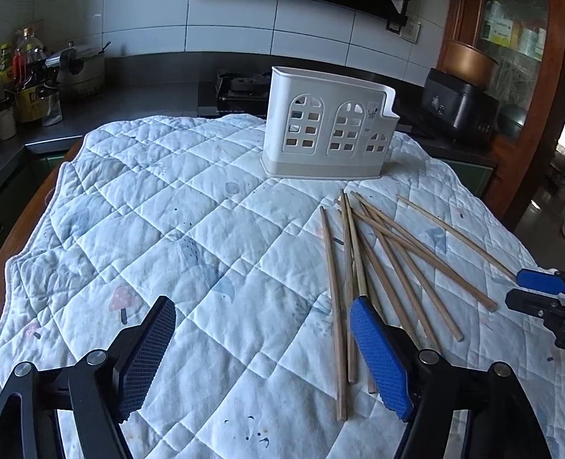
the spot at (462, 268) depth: 29.7 cm.
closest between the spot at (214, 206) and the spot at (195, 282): The spot at (195, 282).
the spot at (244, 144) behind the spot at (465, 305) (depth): 20.4 cm.
